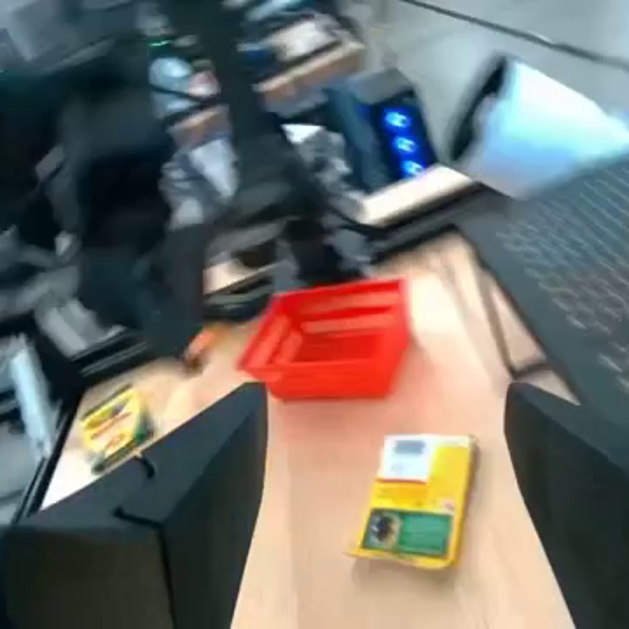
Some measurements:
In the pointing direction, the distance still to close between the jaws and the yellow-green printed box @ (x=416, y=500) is 0.231 m.
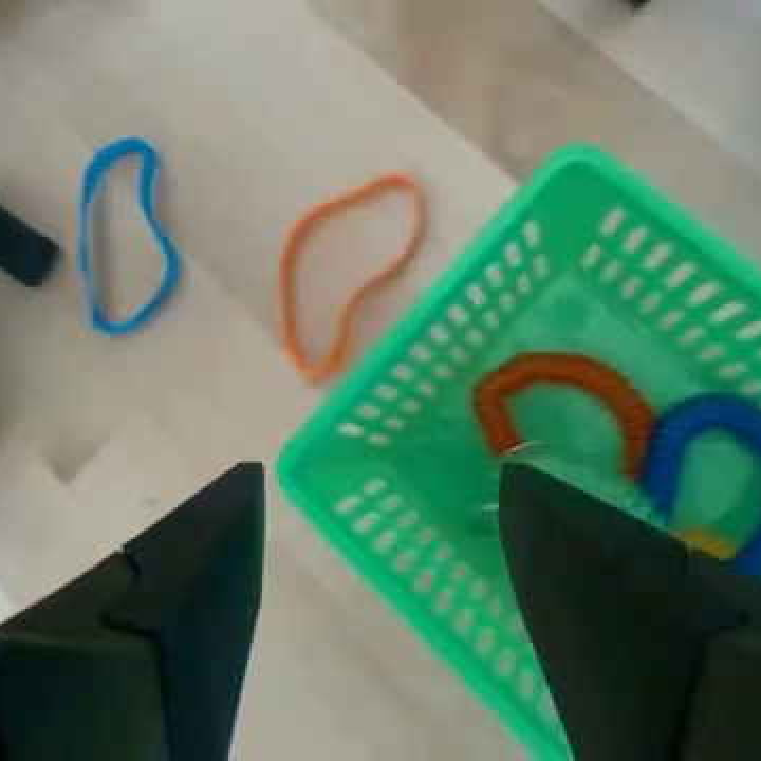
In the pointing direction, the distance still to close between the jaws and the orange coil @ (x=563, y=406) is 0.097 m.
